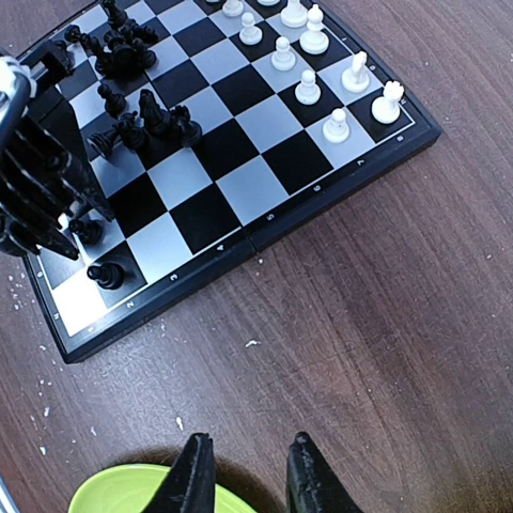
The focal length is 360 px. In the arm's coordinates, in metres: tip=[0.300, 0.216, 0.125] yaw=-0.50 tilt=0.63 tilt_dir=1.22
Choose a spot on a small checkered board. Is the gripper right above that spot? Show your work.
Small checkered board: pixel (199, 208)
Spot straight below the gripper: (270, 387)
Offset right in the image ≈ -0.039 m
Offset up in the image ≈ 0.104 m
Image right, in the arm's axes = (cos(yaw), sin(yaw)) = (cos(-0.50), sin(-0.50)) = (0.878, -0.479)
Image up, in the arm's axes = (-sin(yaw), cos(yaw)) = (0.479, 0.878)
Move = offset right × image right + offset up × image up = -0.039 × (0.878, -0.479) + 0.104 × (0.479, 0.878) = (0.016, 0.110) m
Goal = tip + move = (0.300, 0.216) + (0.016, 0.110) = (0.316, 0.326) m
Distance to move = √(0.016² + 0.110²) = 0.111 m
Lined up (within 0.02 m)? 0.111 ≥ 0.02, so no
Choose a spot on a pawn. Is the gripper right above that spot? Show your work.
Pawn: pixel (308, 93)
Spot straight below the gripper: (270, 387)
Offset right in the image ≈ 0.030 m
Offset up in the image ≈ 0.172 m
Image right, in the arm's axes = (cos(yaw), sin(yaw)) = (cos(-0.50), sin(-0.50)) = (0.878, -0.479)
Image up, in the arm's axes = (-sin(yaw), cos(yaw)) = (0.479, 0.878)
Move = offset right × image right + offset up × image up = 0.030 × (0.878, -0.479) + 0.172 × (0.479, 0.878) = (0.109, 0.137) m
Goal = tip + move = (0.300, 0.216) + (0.109, 0.137) = (0.409, 0.353) m
Distance to move = √(0.109² + 0.137²) = 0.175 m
Lined up (within 0.02 m)? 0.175 ≥ 0.02, so no
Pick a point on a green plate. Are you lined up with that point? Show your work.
Green plate: pixel (125, 488)
Spot straight below the gripper: (270, 387)
Offset right in the image ≈ -0.094 m
Offset up in the image ≈ -0.074 m
Image right, in the arm's axes = (cos(yaw), sin(yaw)) = (cos(-0.50), sin(-0.50)) = (0.878, -0.479)
Image up, in the arm's axes = (-sin(yaw), cos(yaw)) = (0.479, 0.878)
Move = offset right × image right + offset up × image up = -0.094 × (0.878, -0.479) + (-0.074) × (0.479, 0.878) = (-0.118, -0.020) m
Goal = tip + move = (0.300, 0.216) + (-0.118, -0.020) = (0.182, 0.196) m
Distance to move = √((-0.118)² + (-0.020)²) = 0.120 m
Lined up (within 0.02 m)? 0.120 ≥ 0.02, so no
